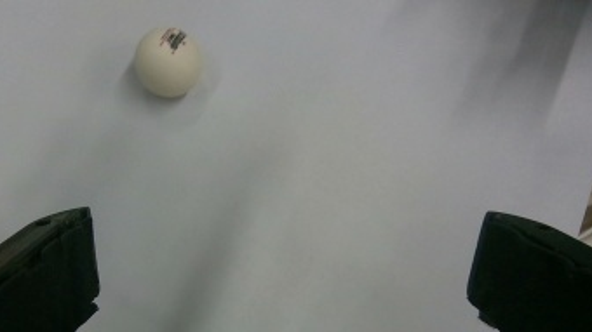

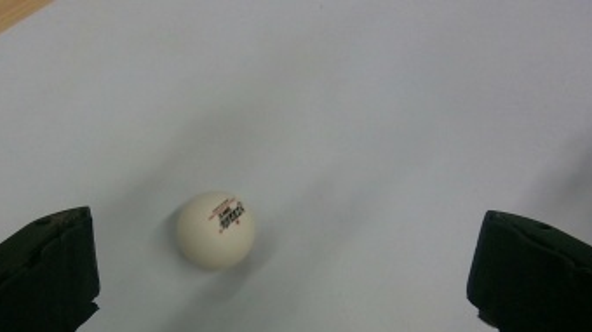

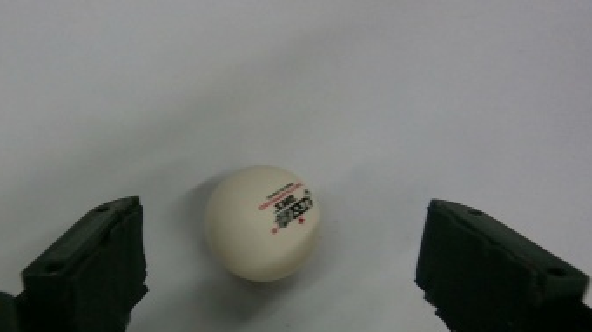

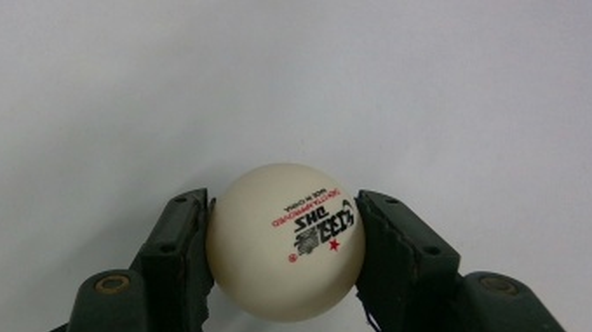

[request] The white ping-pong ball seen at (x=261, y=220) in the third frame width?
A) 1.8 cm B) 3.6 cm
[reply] B
